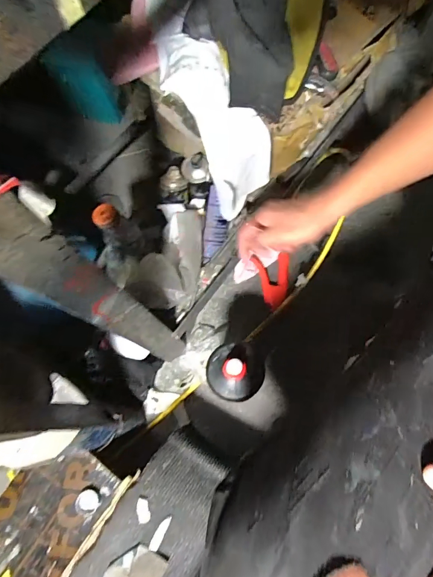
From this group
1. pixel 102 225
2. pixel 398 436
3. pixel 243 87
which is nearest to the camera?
pixel 398 436

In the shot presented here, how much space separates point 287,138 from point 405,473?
20.38 inches

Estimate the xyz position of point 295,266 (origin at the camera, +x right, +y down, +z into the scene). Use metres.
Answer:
(0.171, -0.048, 0.759)

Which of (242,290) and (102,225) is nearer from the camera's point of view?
(102,225)

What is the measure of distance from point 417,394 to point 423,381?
1.4 centimetres

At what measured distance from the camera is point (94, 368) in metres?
0.679

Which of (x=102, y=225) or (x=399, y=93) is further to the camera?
(x=399, y=93)

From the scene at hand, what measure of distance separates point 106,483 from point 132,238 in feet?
1.274

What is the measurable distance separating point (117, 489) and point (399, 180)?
54.9cm

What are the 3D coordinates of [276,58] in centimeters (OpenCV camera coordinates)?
(7.2, -27.4, 42.3)

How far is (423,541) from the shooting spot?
0.192 m

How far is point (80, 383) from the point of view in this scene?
24.61 inches

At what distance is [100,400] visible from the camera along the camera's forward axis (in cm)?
61.8

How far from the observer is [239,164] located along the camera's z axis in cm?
51.4

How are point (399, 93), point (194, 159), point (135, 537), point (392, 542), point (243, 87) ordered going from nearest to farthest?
point (392, 542)
point (243, 87)
point (135, 537)
point (194, 159)
point (399, 93)

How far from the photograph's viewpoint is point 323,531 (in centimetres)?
19.3

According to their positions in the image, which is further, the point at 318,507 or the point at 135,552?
the point at 135,552

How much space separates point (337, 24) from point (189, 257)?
438mm

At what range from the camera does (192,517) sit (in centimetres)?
49.7

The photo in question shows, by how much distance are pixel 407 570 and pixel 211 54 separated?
536 mm

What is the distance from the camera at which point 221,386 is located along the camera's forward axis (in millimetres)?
491

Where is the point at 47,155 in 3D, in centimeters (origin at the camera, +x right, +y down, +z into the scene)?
(-43.2, -34.5, 96.9)

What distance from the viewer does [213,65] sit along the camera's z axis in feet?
1.508
